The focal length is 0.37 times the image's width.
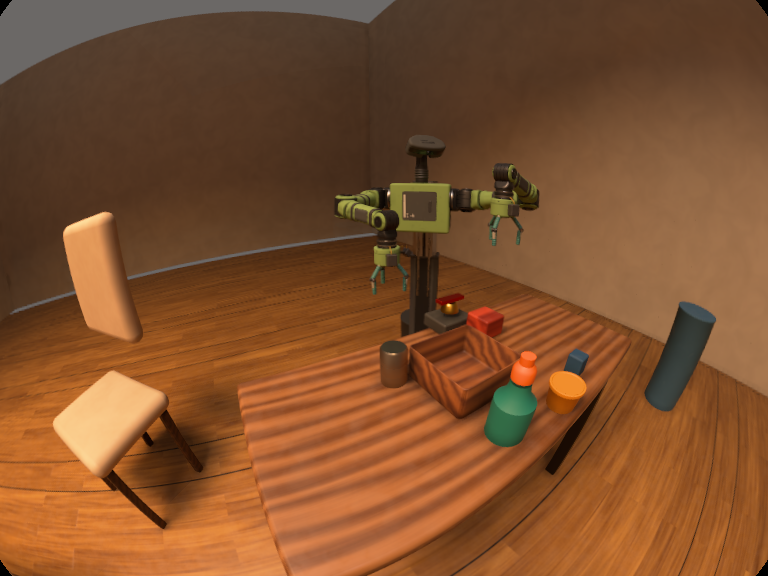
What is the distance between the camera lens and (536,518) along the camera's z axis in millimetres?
829

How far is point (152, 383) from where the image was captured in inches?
64.01

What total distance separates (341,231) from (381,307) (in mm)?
4166

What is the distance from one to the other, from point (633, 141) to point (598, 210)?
34.80 inches

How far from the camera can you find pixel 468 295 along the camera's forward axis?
3225 mm

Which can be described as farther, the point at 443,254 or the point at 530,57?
the point at 443,254

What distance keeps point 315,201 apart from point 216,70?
3910mm

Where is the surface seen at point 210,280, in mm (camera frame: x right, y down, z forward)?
(-2757, -119, 3931)

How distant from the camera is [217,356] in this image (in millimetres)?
2063

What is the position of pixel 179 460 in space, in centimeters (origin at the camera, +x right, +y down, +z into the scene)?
(-113.2, 95.5, 107.5)

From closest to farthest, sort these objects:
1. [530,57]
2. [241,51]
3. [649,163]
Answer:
1. [649,163]
2. [530,57]
3. [241,51]

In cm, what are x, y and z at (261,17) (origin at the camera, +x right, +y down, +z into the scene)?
(-276.0, -609.4, 386.7)

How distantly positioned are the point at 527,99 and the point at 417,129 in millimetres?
2400

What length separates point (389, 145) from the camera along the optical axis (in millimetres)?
5617

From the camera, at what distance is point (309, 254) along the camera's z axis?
5196mm

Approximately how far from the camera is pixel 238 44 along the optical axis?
3941 millimetres

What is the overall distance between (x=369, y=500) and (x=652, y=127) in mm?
3444

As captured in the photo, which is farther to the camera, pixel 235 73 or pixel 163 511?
pixel 235 73

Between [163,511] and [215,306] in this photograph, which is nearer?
[163,511]

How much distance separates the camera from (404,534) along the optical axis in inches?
12.32

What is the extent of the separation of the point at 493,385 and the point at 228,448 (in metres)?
1.46

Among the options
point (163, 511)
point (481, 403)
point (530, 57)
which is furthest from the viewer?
point (530, 57)

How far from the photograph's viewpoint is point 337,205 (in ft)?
3.38
